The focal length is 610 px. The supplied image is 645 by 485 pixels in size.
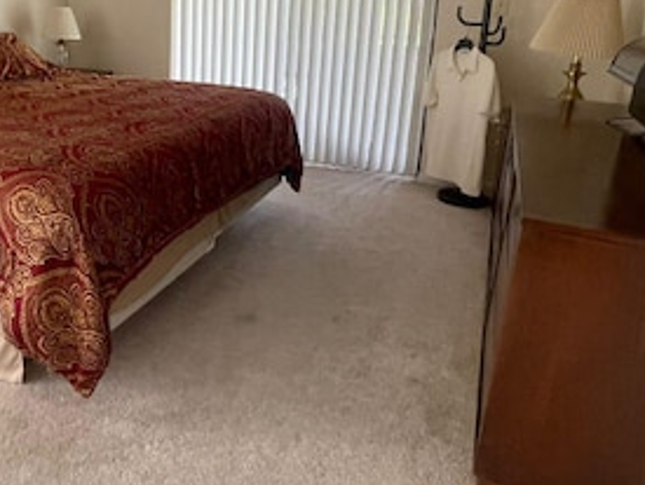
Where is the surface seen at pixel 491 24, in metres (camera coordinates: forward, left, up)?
(3.88, -0.98, 1.34)

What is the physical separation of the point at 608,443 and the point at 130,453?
114 cm

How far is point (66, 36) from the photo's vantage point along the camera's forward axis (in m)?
3.94

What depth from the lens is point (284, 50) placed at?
4.19 meters

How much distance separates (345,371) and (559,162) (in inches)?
36.6

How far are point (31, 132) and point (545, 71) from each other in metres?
3.07

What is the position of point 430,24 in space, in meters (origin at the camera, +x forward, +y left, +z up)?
(3.94, -0.64, 1.39)

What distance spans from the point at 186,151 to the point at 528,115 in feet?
4.66

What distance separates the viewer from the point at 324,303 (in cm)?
262

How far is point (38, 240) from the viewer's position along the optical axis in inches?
64.8

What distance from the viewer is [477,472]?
69.3 inches

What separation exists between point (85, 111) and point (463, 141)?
90.9 inches

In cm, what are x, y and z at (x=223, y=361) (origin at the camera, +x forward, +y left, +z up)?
(216, 36, -40)

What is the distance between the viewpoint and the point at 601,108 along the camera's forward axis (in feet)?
9.89

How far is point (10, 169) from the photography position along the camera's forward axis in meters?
1.70

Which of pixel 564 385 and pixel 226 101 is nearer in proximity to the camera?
pixel 564 385

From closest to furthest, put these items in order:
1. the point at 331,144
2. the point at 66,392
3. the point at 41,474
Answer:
the point at 41,474
the point at 66,392
the point at 331,144

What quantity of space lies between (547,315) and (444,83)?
256 cm

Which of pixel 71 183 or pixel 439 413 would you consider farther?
pixel 439 413

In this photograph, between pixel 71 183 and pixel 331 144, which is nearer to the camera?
pixel 71 183

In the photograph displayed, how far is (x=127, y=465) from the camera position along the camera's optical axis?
1668mm

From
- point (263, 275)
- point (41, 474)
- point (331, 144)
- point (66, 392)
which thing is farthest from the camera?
point (331, 144)

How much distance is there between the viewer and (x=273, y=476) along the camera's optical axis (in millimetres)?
1742
